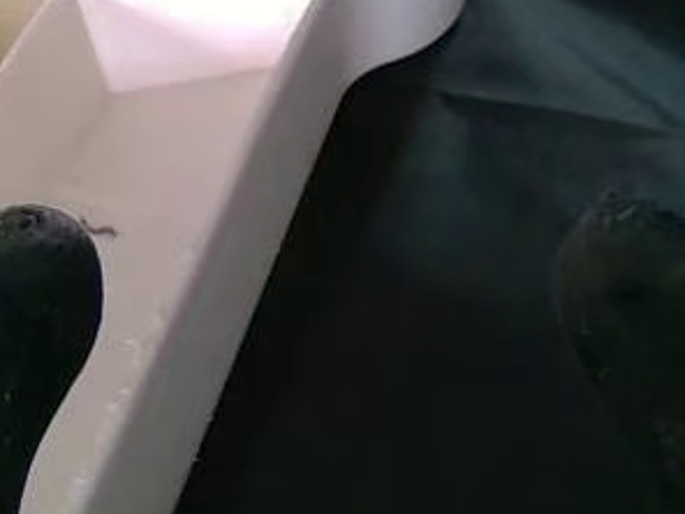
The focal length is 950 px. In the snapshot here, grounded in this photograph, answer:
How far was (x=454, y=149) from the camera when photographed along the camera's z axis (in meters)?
0.21

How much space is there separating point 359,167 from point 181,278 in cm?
7.2

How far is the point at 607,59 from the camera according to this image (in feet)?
0.74

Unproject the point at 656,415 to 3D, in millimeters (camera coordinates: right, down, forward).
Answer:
(28, 14, 88)

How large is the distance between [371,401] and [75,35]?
4.01 inches

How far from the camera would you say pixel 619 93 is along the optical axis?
0.721 ft

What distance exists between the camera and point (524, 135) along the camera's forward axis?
0.706 ft

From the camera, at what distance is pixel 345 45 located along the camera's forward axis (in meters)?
0.21

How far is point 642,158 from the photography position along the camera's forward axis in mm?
209

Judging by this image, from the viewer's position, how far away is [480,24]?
23.6 centimetres

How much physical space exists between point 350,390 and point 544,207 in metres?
0.06

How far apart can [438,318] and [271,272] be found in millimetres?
36

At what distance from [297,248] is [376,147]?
0.03 meters

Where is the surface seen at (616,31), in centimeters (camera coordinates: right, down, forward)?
(6.6, -5.5, 23.2)

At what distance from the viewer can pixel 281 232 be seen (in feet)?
0.63

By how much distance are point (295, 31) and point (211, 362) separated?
0.07m

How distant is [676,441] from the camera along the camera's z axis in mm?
85

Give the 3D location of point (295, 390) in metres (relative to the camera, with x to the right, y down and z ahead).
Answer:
(-0.009, 0.025, 0.177)
